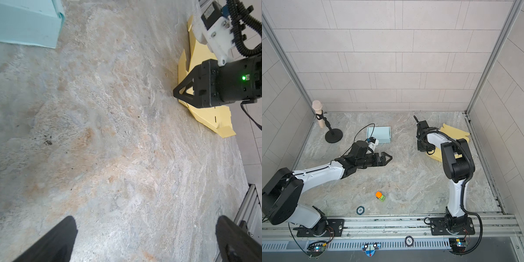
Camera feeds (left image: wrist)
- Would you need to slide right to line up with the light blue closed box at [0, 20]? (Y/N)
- N
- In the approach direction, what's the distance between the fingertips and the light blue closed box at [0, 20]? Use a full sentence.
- The approach depth from the fingertips to the light blue closed box at [0, 20] is about 102 mm.
